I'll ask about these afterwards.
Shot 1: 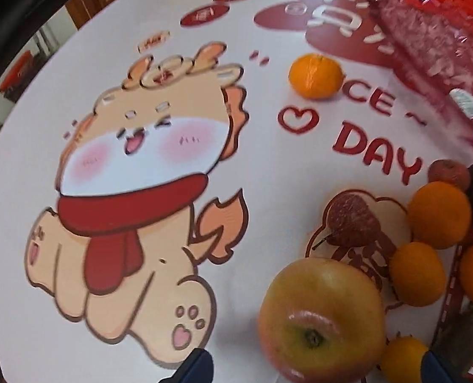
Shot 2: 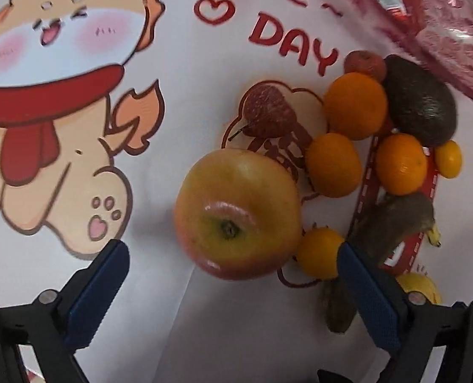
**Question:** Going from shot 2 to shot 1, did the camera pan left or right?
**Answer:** left

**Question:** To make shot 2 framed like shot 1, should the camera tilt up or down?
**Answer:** up

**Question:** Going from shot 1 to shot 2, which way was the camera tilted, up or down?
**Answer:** down

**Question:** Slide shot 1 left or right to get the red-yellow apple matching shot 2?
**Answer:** left

